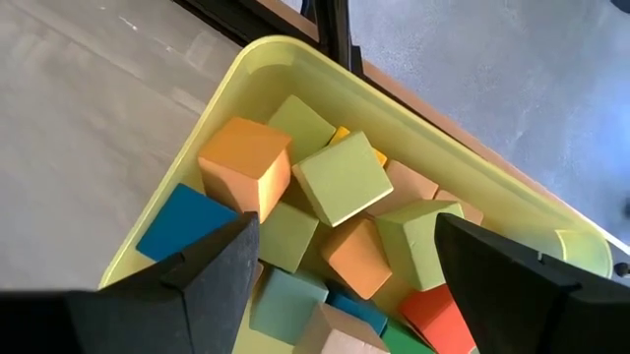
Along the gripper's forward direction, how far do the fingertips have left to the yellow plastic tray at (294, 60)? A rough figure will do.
~45 millimetres.

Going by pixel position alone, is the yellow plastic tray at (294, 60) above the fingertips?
Yes.

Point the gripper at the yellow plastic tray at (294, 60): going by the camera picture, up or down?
Up.

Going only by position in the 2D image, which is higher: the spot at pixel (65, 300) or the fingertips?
The fingertips.

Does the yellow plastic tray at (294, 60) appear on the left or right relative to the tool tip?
Left.

